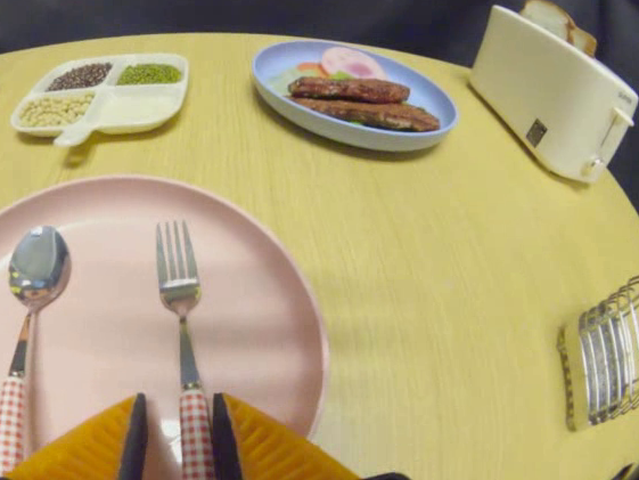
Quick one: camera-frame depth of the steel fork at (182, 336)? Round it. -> I'd say 16 centimeters.
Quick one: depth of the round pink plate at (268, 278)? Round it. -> I'd say 19 centimeters.
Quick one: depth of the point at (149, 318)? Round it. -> I'd say 17 centimeters.
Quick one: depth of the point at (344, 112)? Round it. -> I'd say 29 centimeters.
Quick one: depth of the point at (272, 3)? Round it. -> I'd say 51 centimeters.
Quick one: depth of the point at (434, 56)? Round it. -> I'd say 68 centimeters.
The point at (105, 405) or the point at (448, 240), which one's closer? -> The point at (105, 405) is nearer.
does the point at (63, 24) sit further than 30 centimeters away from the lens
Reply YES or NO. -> YES.
